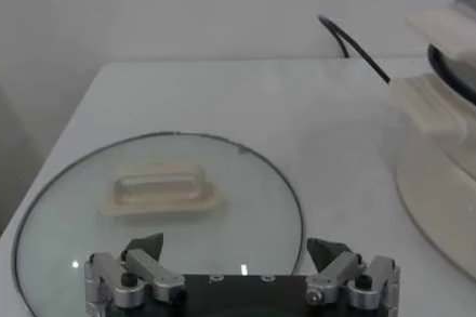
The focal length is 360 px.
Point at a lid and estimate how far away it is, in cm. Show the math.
Location: (187, 186)
Edges: (16, 285), (282, 175)
Span in the image = sqrt((282 - 16)^2 + (285 - 175)^2) = 288 px
Real span ≈ 27.9 cm
Depth = focal length * real span / span in the image = 360 * 27.9 / 288 = 34.9 cm
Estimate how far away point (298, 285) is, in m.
0.156
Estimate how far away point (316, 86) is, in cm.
56.8
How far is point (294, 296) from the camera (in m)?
0.149
